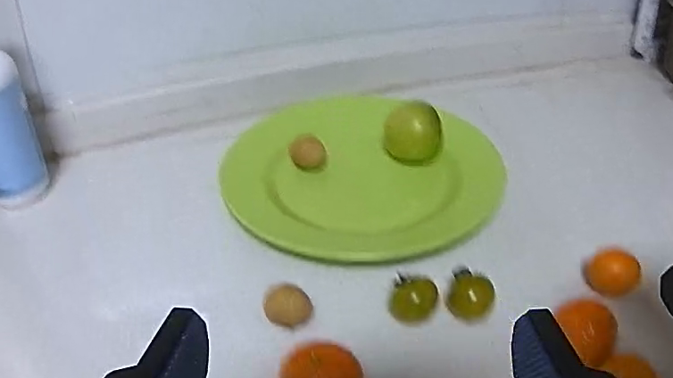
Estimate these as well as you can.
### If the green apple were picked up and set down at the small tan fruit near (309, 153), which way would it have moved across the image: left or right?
Left

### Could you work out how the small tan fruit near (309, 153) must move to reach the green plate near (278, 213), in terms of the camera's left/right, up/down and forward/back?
18 millimetres to the left, 45 millimetres down, 48 millimetres back

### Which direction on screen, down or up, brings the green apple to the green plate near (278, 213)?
Down

